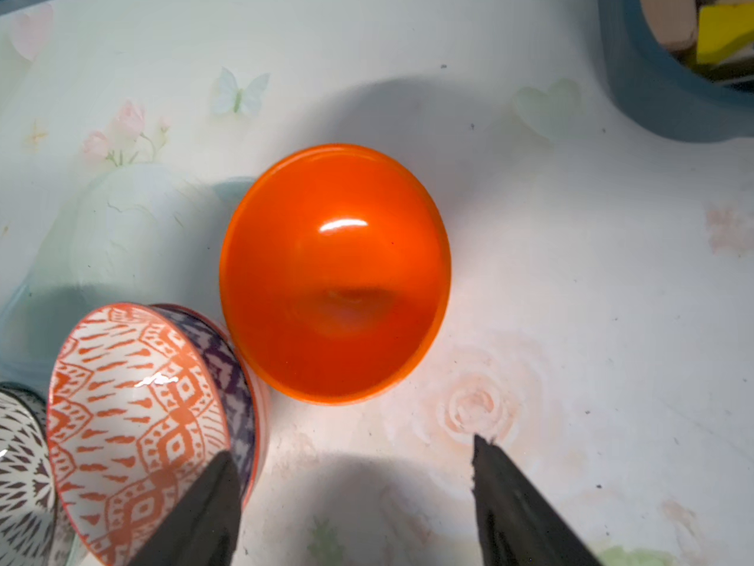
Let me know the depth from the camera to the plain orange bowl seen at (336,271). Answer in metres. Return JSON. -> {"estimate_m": 0.231}
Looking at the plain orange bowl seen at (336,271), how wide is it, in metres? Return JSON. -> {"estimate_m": 0.111}
